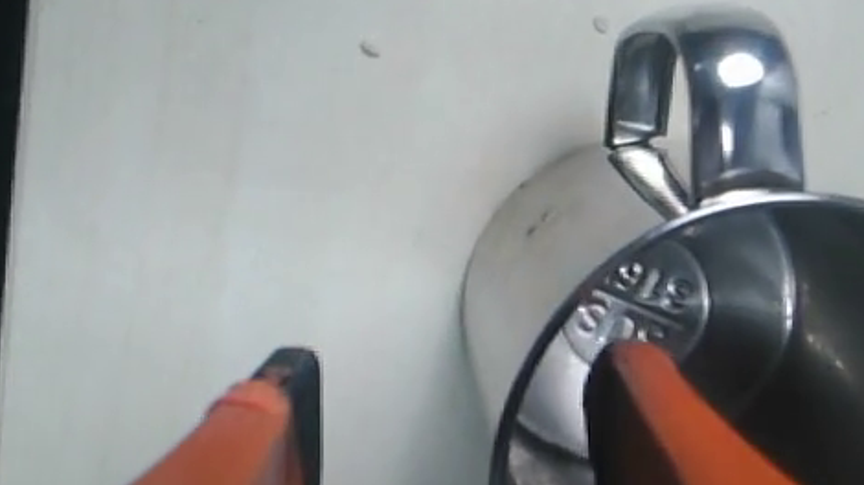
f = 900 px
| axial distance tip to the steel mug seen at (767,375) | 5.5 cm |
| sideways alignment to the steel mug seen at (767,375) | right by 6.1 cm |
